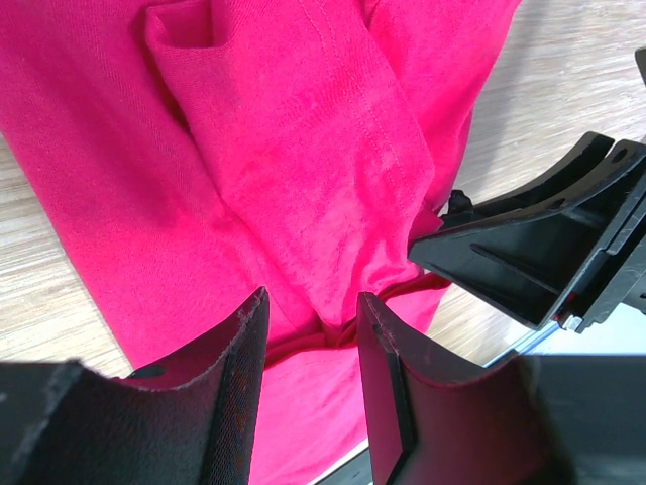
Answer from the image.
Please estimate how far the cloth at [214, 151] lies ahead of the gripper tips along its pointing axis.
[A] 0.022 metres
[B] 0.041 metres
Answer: B
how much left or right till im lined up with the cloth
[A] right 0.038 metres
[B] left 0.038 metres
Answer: B
